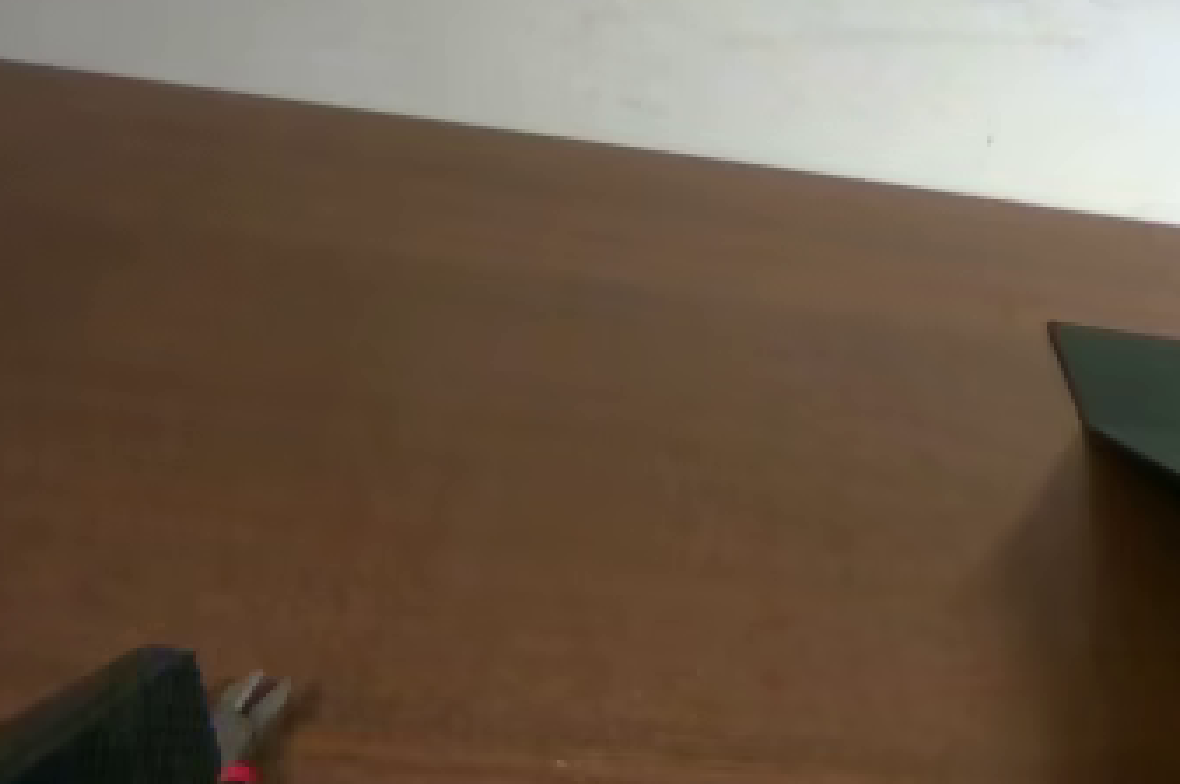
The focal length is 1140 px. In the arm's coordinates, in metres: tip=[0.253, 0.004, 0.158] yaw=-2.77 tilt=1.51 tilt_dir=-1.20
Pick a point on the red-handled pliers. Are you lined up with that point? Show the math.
Red-handled pliers: pixel (250, 701)
Going straight down, the gripper lands: below the image
Gap right in the image ≈ -0.100 m
Gap up in the image ≈ 0.125 m
Image right, in the arm's axes = (cos(yaw), sin(yaw)) = (cos(-2.77), sin(-2.77)) = (-0.932, -0.363)
Image up, in the arm's axes = (-sin(yaw), cos(yaw)) = (0.363, -0.932)
Move = gap right × image right + gap up × image up = -0.100 × (-0.932, -0.363) + 0.125 × (0.363, -0.932) = (0.139, -0.080) m
Target = tip + move = (0.253, 0.004) + (0.139, -0.080) = (0.392, -0.076) m
Distance to move = √(0.139² + (-0.080)²) = 0.160 m
Lined up (within 0.02 m)? 0.160 ≥ 0.02, so no
